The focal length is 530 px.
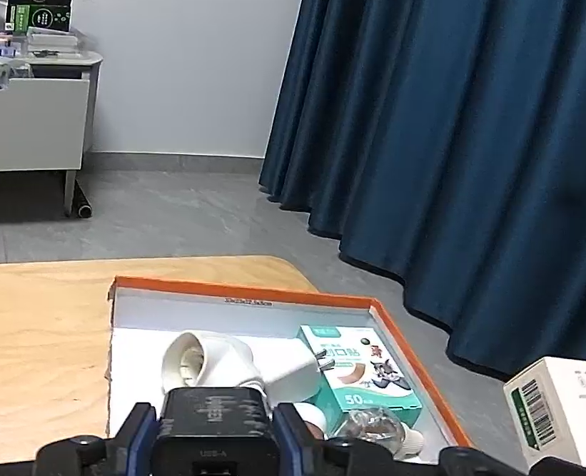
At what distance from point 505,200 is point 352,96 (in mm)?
572

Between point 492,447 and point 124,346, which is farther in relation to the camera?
point 492,447

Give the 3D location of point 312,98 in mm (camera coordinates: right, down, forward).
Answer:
(70, -436, 1630)

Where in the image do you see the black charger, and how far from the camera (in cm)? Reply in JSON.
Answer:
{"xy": [215, 454], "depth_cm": 11.9}

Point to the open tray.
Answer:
(138, 390)

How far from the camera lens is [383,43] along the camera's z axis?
1425 millimetres

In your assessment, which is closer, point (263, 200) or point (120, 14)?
point (120, 14)

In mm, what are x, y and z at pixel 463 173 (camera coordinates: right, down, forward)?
(405, -156, 1213)

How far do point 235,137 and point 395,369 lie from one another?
1.580 meters

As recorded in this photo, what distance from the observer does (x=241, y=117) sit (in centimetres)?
184.6

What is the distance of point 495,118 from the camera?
1.131 metres

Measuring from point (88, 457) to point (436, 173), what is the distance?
1.311 meters

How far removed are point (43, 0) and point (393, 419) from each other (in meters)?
1.427

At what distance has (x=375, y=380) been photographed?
0.373 m

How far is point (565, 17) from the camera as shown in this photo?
959mm

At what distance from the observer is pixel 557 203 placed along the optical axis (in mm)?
1006

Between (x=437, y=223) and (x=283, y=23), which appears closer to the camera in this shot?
(x=437, y=223)

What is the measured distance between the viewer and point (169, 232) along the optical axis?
1422 mm

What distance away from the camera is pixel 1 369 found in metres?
0.322
